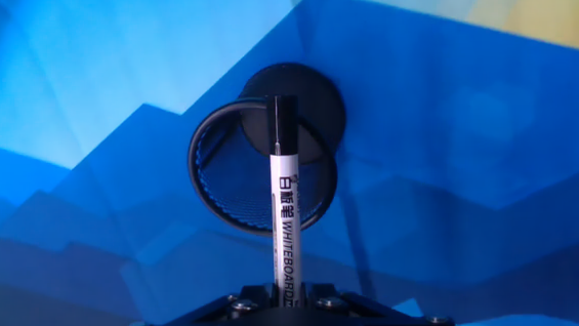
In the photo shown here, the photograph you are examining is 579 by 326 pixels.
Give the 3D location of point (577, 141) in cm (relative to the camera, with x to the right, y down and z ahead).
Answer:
(20.0, -1.5, 32.0)

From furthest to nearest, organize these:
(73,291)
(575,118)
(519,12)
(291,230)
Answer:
(73,291)
(575,118)
(519,12)
(291,230)

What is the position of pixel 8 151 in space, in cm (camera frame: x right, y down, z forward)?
(-25.1, -1.1, 42.0)

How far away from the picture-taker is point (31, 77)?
15.02 inches

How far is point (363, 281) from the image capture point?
15.99 inches

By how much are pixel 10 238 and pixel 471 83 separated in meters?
0.448

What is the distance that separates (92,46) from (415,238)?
0.296 metres

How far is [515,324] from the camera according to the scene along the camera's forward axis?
39.4 cm

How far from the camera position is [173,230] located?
423 millimetres

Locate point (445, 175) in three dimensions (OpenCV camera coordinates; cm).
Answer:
(11.8, 1.0, 35.0)

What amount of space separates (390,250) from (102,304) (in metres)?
0.302

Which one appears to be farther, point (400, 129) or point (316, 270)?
point (316, 270)

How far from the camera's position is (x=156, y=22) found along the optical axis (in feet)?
1.121

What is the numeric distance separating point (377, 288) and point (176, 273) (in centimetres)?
18.9

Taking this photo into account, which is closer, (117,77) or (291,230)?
(291,230)

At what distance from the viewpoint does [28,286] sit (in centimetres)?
49.2

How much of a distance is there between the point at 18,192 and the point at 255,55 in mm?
270

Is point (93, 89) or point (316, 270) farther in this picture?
point (316, 270)

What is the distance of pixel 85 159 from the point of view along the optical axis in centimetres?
40.8

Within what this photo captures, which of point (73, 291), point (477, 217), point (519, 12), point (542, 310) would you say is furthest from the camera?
point (73, 291)

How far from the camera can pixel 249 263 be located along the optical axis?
42.3 centimetres

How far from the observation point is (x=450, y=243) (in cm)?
37.4

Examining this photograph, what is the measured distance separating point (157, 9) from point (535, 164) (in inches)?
11.60
